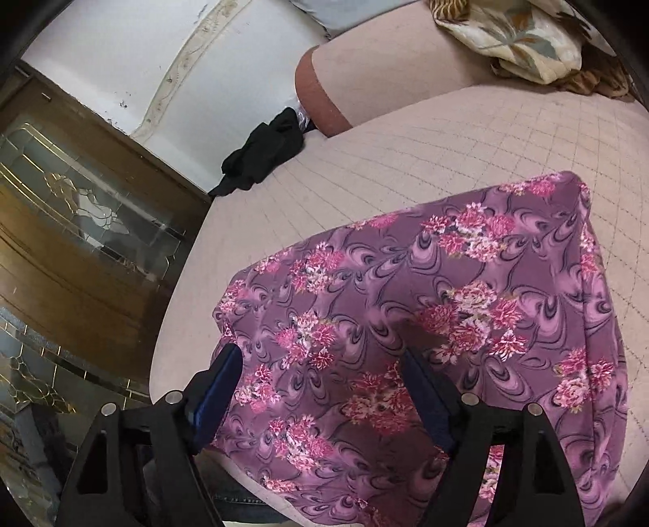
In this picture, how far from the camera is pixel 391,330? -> around 18.7 cm
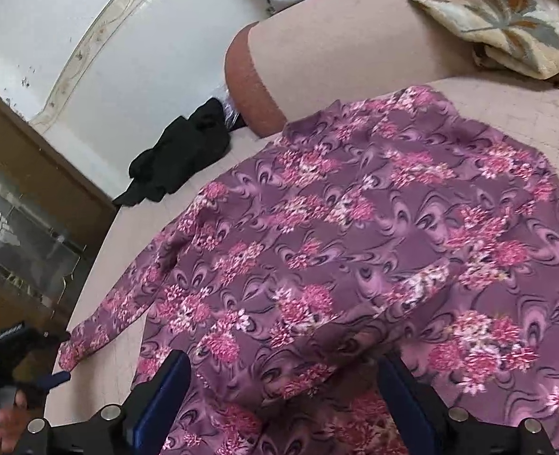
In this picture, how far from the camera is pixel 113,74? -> around 78.4 cm
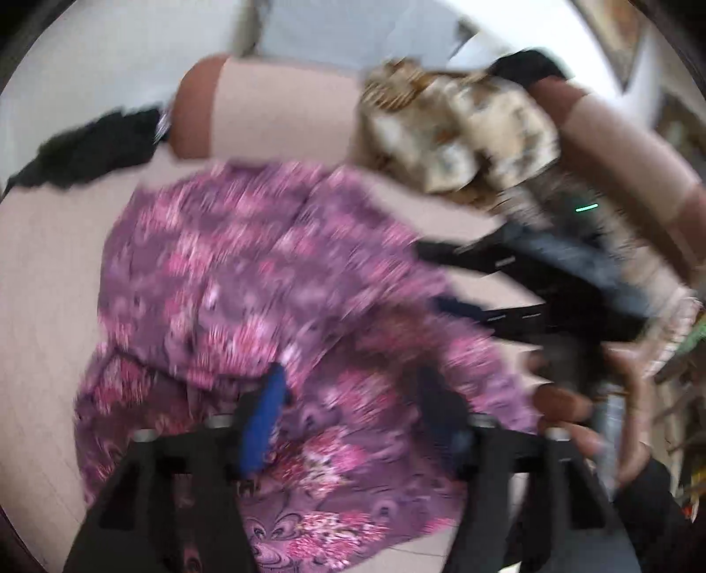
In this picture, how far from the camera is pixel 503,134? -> around 44.7 cm
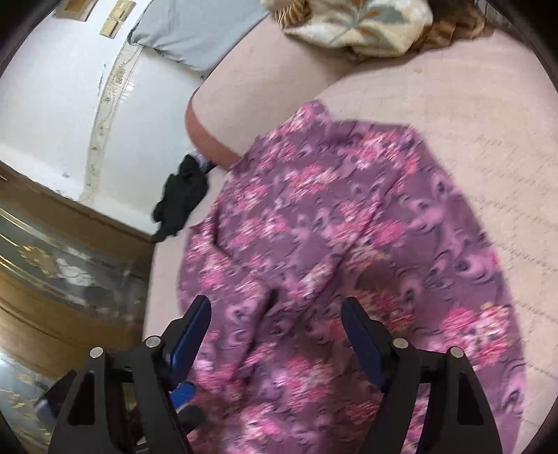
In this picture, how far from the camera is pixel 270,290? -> around 24.9 cm
